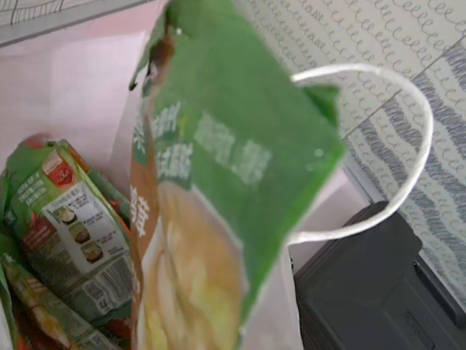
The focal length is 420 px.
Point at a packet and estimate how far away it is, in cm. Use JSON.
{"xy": [52, 206], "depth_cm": 32.1}
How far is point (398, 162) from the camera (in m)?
0.617
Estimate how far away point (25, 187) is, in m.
0.322
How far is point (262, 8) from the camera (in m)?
0.713
